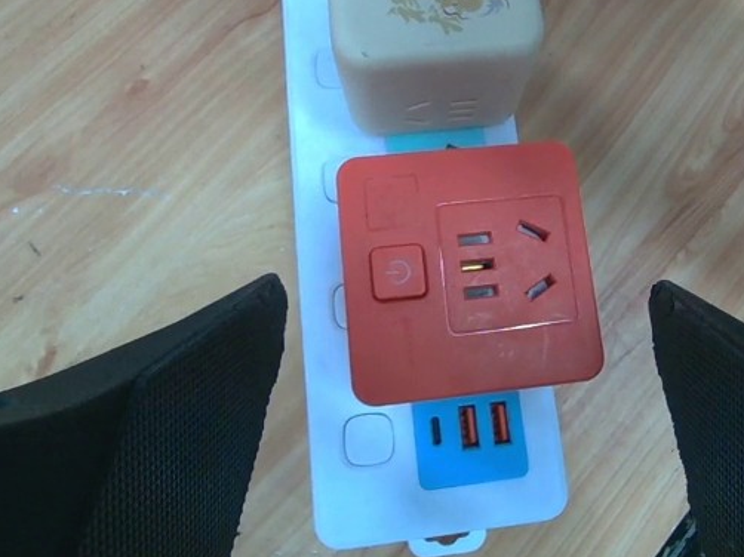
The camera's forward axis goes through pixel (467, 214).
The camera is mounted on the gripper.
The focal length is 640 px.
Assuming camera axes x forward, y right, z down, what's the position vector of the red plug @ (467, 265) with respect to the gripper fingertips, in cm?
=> 0.4, 0.1, -0.6
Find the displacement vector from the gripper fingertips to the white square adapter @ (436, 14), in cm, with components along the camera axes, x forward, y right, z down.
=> 1.7, -0.7, -7.0
